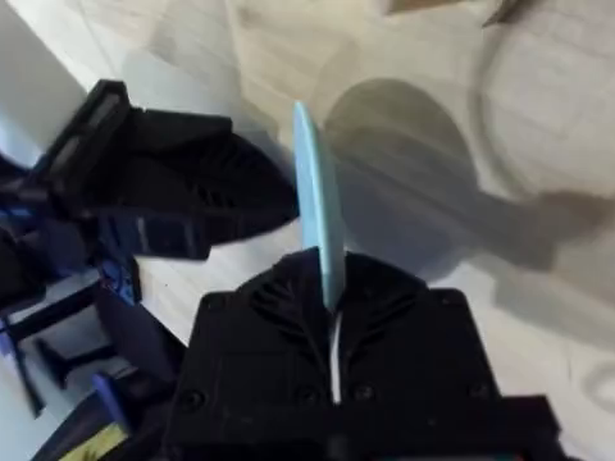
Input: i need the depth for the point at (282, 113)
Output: The camera is 0.274 metres from the point at (282, 113).
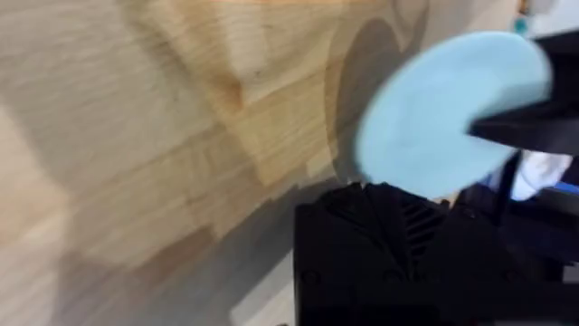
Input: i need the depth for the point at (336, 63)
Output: The camera is 0.174 metres from the point at (336, 63).
